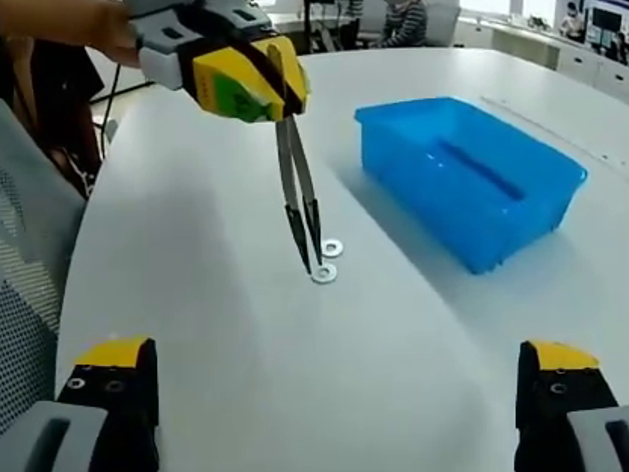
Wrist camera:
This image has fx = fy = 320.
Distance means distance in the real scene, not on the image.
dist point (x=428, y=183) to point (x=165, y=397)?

The distance of point (x=428, y=183) from point (x=165, y=397) is about 7.9 inches.

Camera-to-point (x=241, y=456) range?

From the look of it, point (x=241, y=456) is 4.5 inches from the camera.

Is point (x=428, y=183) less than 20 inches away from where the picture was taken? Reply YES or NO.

YES

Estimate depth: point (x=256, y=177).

The estimated depth of point (x=256, y=177) from the camera is 11.1 inches.

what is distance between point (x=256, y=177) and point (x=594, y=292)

Point (x=256, y=177) and point (x=594, y=292) sit about 11.4 inches from each other.

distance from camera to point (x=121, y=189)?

The camera depth at point (x=121, y=189) is 11.2 inches.

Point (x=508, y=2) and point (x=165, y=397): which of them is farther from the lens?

Between point (x=508, y=2) and point (x=165, y=397), the one lying at greater depth is point (x=508, y=2).

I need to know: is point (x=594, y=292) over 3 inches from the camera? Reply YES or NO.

YES

